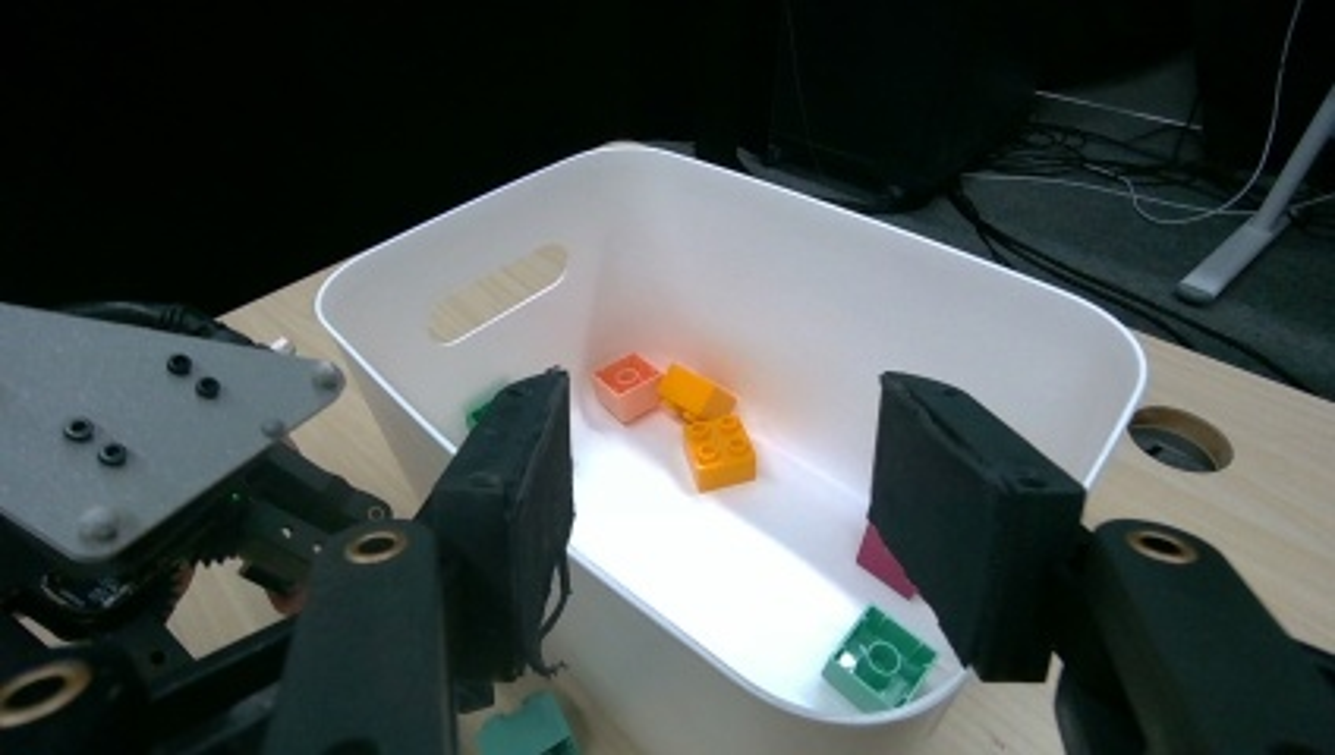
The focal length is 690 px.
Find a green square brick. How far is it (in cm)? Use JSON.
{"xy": [880, 659], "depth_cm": 27.2}
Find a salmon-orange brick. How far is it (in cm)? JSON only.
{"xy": [631, 385], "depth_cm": 38.5}
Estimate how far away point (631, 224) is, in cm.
36.2
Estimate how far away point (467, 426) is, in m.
0.350
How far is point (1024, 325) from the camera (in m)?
0.247
